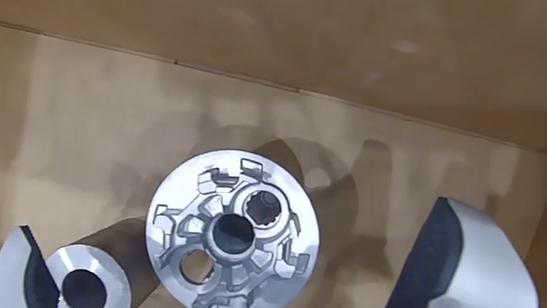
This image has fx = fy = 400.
> Is the metal disc more than 0.1 meters in width? Yes or no?
no
> Give the depth of the metal tube relative to the camera. I need it in m. Tell me briefly.
The metal tube is at a depth of 0.149 meters.
